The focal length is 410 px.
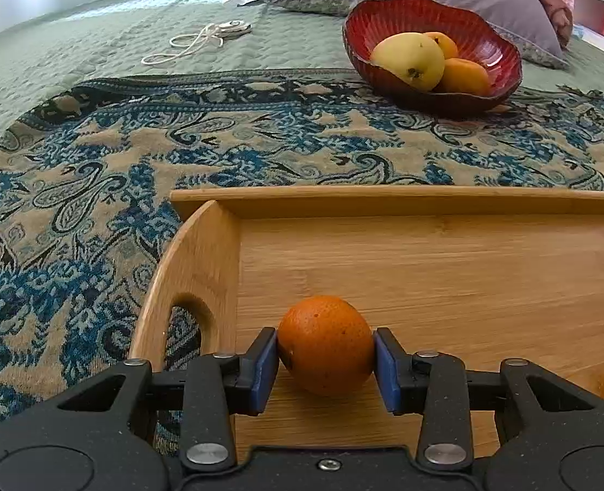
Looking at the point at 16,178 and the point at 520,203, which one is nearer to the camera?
the point at 520,203

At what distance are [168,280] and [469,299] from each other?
0.494 feet

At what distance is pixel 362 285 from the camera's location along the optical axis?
20.8 centimetres

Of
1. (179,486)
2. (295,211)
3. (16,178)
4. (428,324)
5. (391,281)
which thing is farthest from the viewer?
(16,178)

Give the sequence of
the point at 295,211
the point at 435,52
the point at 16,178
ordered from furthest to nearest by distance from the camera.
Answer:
the point at 435,52
the point at 16,178
the point at 295,211

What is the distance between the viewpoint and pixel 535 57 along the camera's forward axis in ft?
2.059

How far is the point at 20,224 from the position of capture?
246 millimetres

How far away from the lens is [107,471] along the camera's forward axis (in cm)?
5.2

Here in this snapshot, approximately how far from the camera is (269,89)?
387 mm

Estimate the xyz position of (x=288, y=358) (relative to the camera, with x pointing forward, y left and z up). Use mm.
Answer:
(141, 5, -40)

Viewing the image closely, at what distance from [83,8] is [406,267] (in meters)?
1.506

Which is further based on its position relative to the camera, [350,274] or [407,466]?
[350,274]

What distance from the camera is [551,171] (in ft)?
1.038

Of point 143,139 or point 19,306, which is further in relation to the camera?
point 143,139

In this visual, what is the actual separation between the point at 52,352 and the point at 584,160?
469 millimetres

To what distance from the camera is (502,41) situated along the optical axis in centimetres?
42.2

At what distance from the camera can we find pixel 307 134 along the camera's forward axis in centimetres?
32.9

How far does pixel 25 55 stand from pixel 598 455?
1029 mm

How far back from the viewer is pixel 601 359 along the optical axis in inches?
6.63

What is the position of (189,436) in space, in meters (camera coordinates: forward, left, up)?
(0.066, 0.021, -0.035)

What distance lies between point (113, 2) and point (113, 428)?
4.854 feet

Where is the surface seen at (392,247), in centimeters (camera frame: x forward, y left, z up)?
(22.9, -5.2, -0.1)

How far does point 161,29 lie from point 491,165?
67.4 centimetres
